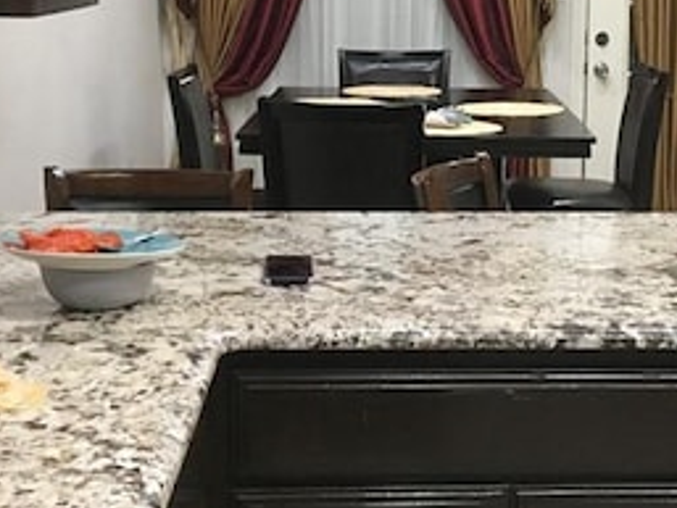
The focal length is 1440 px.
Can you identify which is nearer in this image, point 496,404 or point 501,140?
point 496,404

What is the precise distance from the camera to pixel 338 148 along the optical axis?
3.79 meters

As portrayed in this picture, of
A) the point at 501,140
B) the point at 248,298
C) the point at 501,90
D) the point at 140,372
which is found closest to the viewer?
the point at 140,372

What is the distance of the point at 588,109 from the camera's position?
634 centimetres

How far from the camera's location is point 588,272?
2.20m

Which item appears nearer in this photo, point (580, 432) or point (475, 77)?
point (580, 432)

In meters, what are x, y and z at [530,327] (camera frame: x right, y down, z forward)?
(0.25, 0.10, 1.88)

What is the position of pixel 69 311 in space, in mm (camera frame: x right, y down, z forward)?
(-364, 77, 1993)

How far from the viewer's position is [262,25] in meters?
6.21

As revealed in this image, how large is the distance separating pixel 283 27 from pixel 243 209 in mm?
3433

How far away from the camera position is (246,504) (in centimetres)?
195

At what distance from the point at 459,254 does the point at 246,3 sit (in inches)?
159

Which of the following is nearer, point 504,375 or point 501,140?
point 504,375

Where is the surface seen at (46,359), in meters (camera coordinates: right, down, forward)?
(-0.35, 0.13, 1.78)

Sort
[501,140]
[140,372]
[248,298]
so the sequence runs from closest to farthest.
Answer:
[140,372] < [248,298] < [501,140]

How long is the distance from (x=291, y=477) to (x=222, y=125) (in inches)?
163

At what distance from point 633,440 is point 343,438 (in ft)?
1.27

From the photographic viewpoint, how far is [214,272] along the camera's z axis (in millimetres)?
2226

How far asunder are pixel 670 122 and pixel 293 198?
2996mm

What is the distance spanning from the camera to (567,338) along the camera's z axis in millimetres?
1855

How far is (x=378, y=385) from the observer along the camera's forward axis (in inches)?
74.8

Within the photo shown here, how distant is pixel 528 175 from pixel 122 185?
330 centimetres

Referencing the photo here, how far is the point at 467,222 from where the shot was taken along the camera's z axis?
261cm
